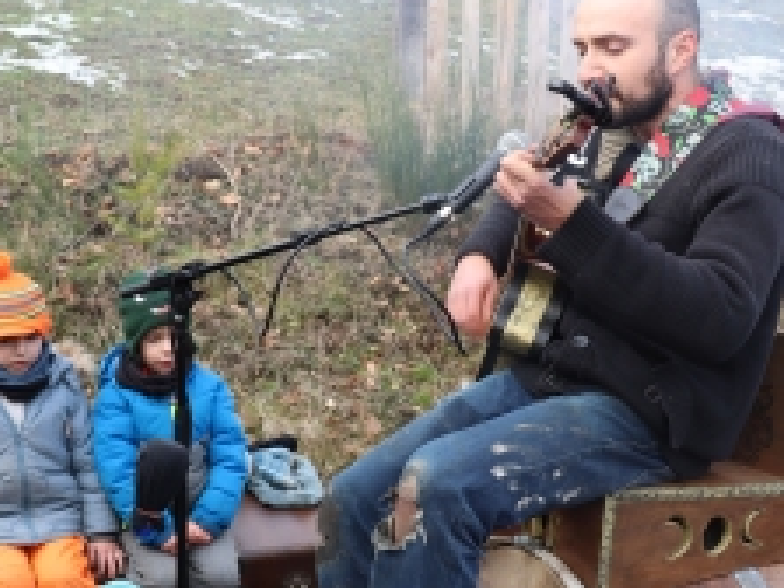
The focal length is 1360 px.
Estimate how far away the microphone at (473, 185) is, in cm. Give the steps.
Opposite edges: (523, 132), (421, 241)
True span parallel to the image plane: about 29.0 cm
Span in the image = sqrt((523 - 421)^2 + (241 - 132)^2) = 149 px
Depth = focal length * true span / span in the image = 1360 * 29.0 / 149 = 264.7 cm
